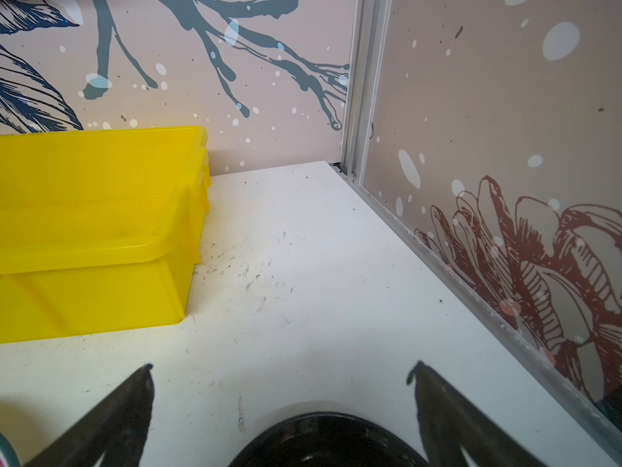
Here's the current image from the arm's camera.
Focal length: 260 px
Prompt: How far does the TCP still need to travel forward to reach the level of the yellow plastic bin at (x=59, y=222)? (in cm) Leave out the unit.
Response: 25.1

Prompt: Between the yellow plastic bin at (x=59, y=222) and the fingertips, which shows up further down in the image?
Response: the fingertips

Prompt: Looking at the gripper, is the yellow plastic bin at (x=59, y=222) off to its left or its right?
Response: left

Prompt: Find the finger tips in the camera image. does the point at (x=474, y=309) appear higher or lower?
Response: higher

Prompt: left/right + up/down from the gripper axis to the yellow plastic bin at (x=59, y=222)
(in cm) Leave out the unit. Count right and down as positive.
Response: (-30.2, 5.9)

